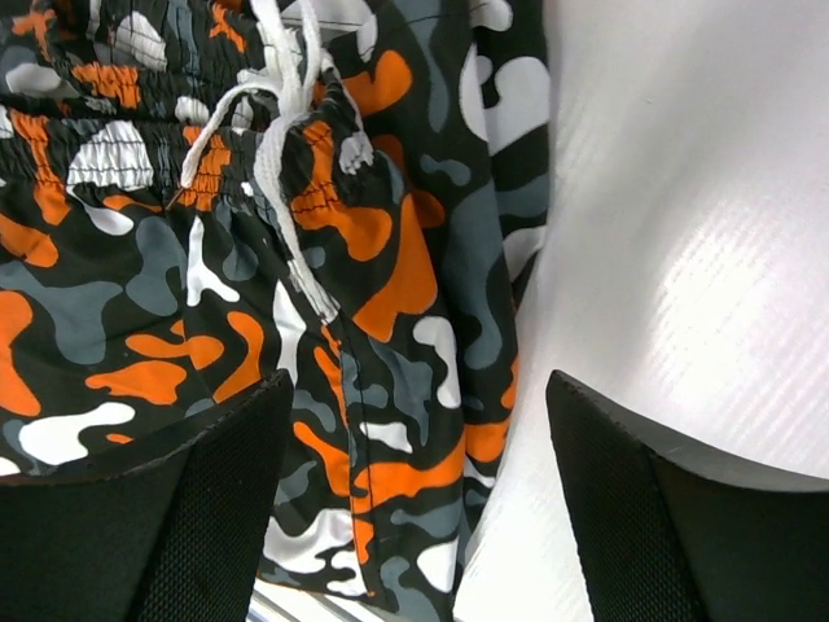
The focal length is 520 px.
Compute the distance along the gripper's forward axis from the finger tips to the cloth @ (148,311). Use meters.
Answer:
0.062 metres from the fingertips.
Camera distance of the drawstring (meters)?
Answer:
About 0.154 metres.
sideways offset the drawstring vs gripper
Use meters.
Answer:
Best guess: 0.039 metres left.
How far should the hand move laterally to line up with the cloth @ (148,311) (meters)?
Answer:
Just about 0.122 metres left.
